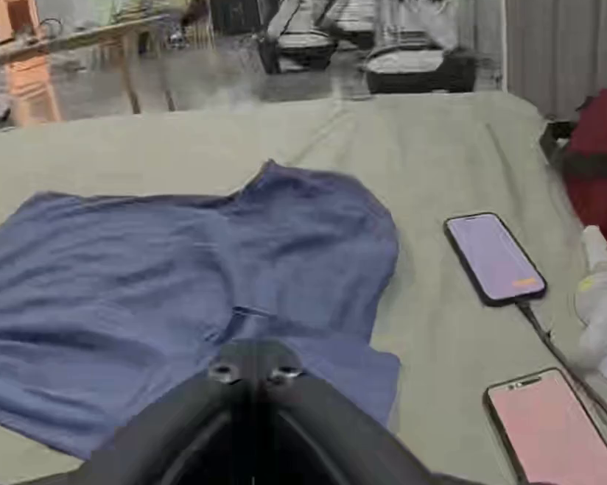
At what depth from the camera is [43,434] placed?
29.0 centimetres

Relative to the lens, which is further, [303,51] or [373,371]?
[303,51]

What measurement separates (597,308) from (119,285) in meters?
0.52

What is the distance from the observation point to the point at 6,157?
98.3 cm

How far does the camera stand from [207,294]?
44.0cm

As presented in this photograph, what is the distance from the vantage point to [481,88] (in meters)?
2.82

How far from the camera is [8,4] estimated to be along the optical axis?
552.7 cm

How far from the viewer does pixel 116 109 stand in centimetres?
346.2

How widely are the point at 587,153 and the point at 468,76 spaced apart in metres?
2.08

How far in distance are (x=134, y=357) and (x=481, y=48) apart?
409.1 centimetres

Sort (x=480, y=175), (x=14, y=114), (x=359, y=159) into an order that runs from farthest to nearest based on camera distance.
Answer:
(x=14, y=114)
(x=359, y=159)
(x=480, y=175)

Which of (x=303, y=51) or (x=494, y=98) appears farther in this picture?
(x=303, y=51)

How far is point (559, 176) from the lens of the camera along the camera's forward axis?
0.61 meters

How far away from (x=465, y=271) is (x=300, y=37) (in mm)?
3695

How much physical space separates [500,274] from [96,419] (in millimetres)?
426

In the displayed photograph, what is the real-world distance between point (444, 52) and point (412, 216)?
216.3 centimetres

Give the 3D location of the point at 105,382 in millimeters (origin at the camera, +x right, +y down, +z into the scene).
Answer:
(-176, 135, 346)

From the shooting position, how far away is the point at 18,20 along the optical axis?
5.73 m

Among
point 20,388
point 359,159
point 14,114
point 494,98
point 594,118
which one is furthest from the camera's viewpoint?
point 14,114

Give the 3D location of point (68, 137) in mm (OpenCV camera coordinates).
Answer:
(-693, -292, 1074)

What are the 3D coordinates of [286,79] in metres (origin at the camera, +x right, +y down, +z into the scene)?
(-0.136, -1.489, 3.634)

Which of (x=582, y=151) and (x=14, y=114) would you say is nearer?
(x=582, y=151)

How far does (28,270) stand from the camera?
483 mm
